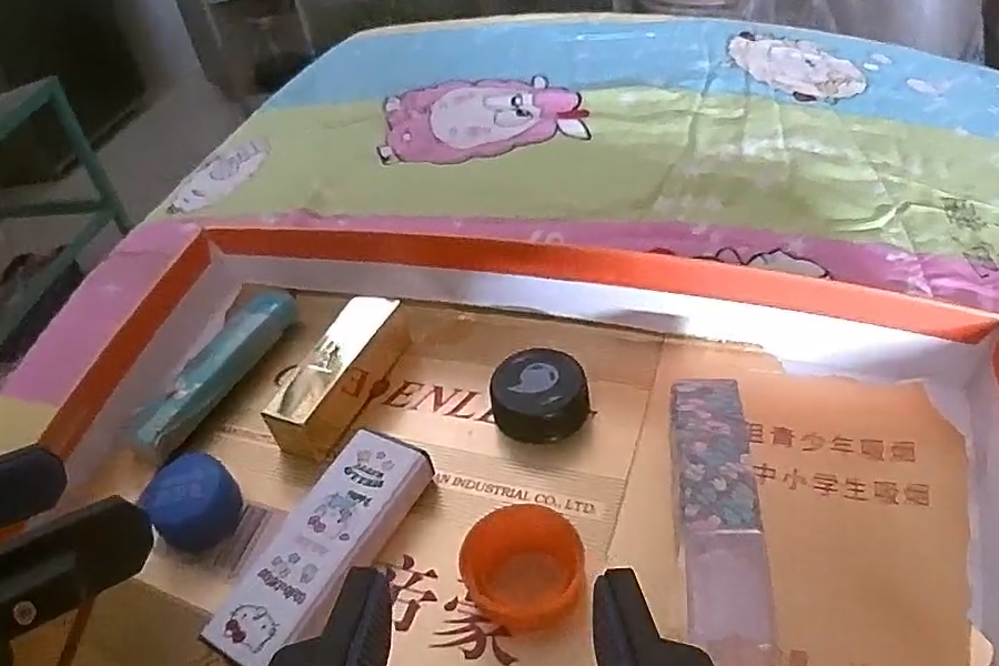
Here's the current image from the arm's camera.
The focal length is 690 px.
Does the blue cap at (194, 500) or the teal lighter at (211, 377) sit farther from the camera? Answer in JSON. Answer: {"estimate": "teal lighter"}
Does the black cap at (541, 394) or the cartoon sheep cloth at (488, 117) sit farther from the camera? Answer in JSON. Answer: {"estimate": "cartoon sheep cloth"}
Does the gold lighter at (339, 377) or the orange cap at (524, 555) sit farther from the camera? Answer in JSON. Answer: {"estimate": "gold lighter"}
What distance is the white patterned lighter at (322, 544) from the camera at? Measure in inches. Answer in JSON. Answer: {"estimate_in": 6.8}
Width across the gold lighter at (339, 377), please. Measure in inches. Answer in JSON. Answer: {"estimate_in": 1.0}
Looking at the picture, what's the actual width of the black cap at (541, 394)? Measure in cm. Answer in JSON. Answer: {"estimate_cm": 2.9}
